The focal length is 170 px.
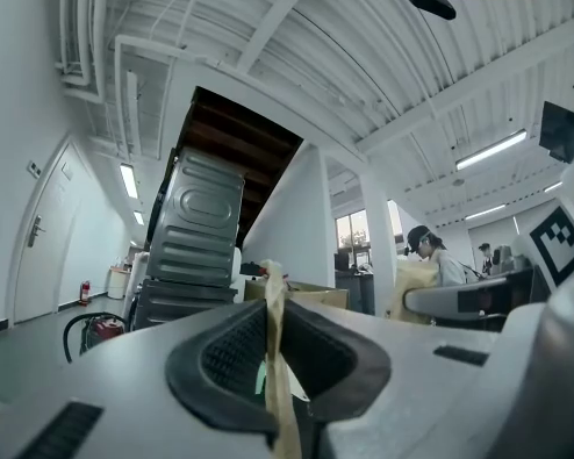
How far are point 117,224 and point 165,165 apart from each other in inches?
94.64

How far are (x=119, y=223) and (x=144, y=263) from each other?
2902 mm

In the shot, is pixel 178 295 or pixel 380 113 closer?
pixel 178 295

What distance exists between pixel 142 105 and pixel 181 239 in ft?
5.717

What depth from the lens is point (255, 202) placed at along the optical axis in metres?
2.283

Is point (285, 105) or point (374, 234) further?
point (374, 234)

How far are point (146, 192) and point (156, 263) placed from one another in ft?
9.509

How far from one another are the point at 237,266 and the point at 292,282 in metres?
0.660

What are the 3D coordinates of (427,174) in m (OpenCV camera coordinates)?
(2.595, -0.962, 2.698)

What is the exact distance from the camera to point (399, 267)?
7.29 inches

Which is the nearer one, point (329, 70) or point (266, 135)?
point (329, 70)

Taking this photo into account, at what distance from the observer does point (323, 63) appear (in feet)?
3.807

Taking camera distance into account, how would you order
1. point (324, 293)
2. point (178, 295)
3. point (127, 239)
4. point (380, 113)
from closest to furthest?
point (178, 295)
point (324, 293)
point (380, 113)
point (127, 239)

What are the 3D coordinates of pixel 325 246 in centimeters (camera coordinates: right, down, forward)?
(34.0, 15.4, 152.2)

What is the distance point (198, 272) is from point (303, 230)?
3.794ft

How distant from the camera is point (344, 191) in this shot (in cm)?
344.9

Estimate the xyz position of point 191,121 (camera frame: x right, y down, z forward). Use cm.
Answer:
(-93.6, -106.4, 139.7)

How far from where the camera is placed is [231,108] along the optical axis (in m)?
1.477

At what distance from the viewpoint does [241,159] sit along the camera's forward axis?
190.5 cm

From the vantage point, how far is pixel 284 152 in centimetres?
200.5

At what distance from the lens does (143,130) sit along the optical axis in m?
1.561

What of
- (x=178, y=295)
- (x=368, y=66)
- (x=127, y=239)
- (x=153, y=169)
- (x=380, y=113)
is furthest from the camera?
(x=127, y=239)

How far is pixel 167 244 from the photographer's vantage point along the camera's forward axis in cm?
80.3
